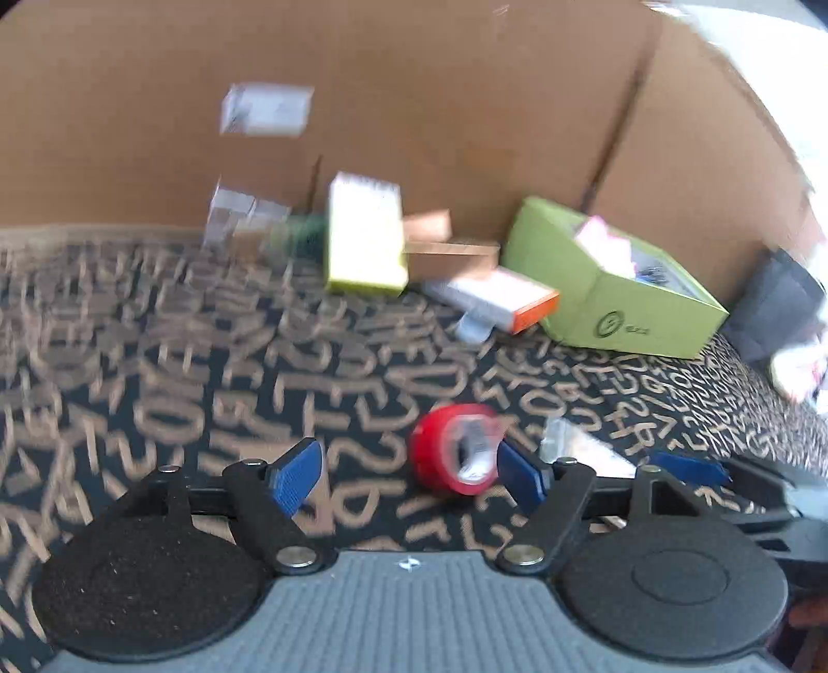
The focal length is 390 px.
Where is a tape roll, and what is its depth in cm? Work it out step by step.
Position in the image: (453, 447)
Edge pixels: (448, 490), (461, 404)
Span in the image = √((461 − 448)² + (490 − 404)²) = 87 px
Actual span ≈ 4.2 cm
Distance = focal length × actual span / span in the image = 390 × 4.2 / 87 = 18.8 cm
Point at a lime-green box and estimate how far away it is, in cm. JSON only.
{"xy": [610, 311], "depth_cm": 31.5}
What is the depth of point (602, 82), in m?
0.321
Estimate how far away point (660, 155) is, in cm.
38.5
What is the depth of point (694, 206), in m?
0.446
